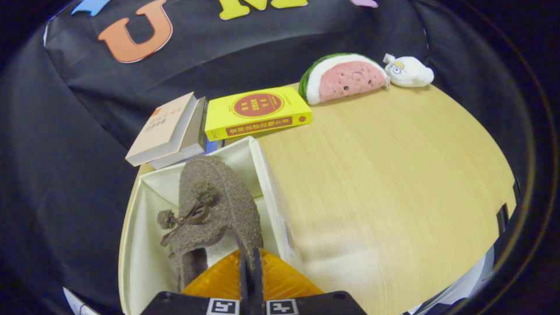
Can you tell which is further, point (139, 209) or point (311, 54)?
point (311, 54)

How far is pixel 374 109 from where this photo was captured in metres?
0.47

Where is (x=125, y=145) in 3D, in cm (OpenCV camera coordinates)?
(-81.3, -9.5, 74.0)

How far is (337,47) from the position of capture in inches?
25.12

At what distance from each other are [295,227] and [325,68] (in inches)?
17.92

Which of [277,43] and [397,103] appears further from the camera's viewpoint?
[277,43]

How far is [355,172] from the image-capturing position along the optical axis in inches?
13.03

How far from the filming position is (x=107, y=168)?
1.998 feet

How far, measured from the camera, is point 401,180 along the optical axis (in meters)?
0.29

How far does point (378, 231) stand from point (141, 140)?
1.911 ft

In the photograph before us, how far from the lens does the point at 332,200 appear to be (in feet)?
0.99

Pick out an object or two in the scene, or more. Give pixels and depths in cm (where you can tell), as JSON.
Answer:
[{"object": "brown felt shoe", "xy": [214, 206]}, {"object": "yellow book", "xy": [257, 112], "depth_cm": 45.2}, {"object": "small white plush", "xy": [408, 71]}, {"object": "watermelon plush", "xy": [341, 77], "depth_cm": 44.9}, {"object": "light wooden table", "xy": [391, 188], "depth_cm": 28.7}, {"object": "open white storage box", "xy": [139, 235], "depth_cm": 17.2}]

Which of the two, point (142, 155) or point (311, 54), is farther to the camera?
point (311, 54)

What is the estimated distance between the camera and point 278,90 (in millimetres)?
539

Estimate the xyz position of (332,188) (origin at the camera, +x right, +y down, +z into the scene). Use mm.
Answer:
(95, 61, 319)

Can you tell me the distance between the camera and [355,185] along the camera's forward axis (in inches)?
12.30

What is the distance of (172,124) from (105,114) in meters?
0.61

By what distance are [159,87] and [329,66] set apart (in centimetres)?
65.7
